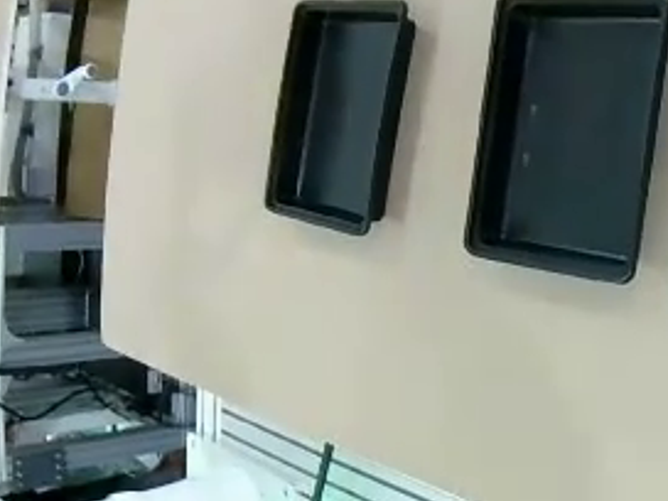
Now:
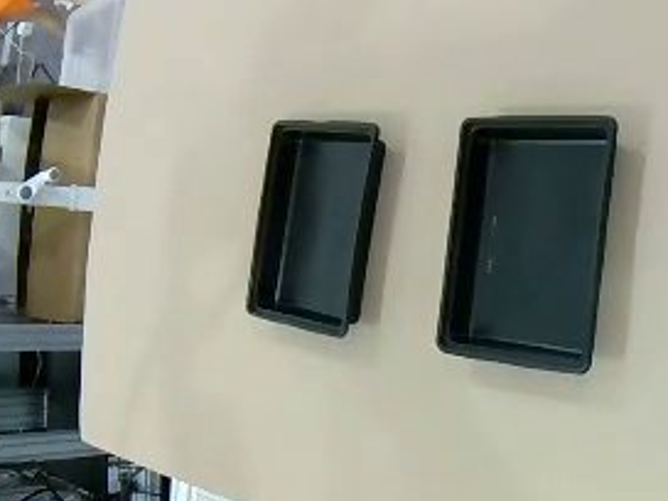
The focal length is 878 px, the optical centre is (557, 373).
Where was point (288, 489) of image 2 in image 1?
[304, 407]
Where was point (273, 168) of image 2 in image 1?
[295, 51]
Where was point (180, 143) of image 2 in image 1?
[202, 30]
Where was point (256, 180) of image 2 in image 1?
[279, 67]
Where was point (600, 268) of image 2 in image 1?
[648, 164]
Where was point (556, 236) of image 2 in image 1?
[600, 128]
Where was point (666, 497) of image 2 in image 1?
out of view
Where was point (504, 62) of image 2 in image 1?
out of view
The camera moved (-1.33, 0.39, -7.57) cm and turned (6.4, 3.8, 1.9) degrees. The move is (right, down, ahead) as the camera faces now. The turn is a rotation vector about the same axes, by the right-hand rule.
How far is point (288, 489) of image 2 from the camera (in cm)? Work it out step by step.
Match in image 1: (304, 407)
Lens distortion: too large to triangulate
Depth ≈ 83.8 cm
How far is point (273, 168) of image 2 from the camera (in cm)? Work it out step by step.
Match in image 1: (295, 51)
Lens distortion: too large to triangulate
Depth ≈ 79.8 cm
